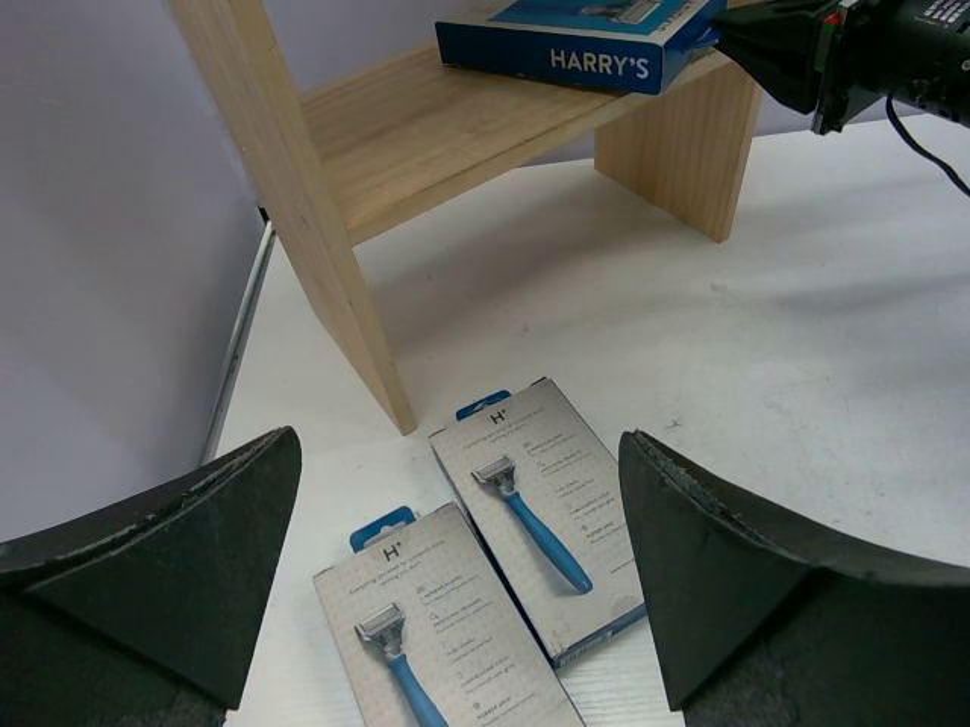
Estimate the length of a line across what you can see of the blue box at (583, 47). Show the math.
Real size ≈ 20.6 cm
Opposite edges: (438, 47), (710, 47)
Size in pixels = 710 − 438 = 272 px
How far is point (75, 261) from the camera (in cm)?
44.0
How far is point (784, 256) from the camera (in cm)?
59.4
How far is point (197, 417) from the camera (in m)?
0.583
